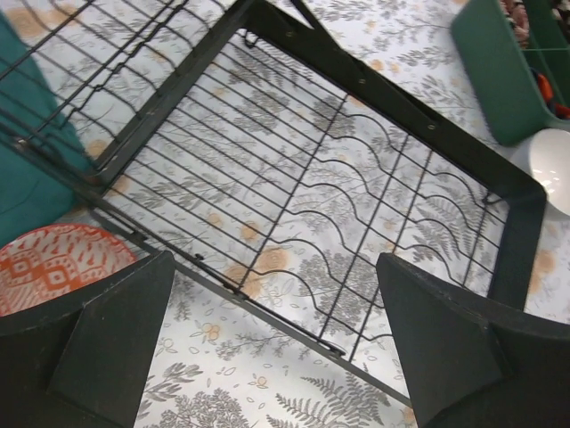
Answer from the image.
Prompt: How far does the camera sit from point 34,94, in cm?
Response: It's about 30.0 cm away.

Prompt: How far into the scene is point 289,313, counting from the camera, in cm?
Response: Around 35.1 cm.

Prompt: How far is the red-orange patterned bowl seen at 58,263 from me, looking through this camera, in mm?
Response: 292 mm.

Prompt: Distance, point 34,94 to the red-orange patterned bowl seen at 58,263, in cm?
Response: It comes to 14.8 cm.

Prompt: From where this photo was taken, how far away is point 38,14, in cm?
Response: Looks like 36.9 cm.

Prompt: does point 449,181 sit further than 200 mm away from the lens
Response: yep

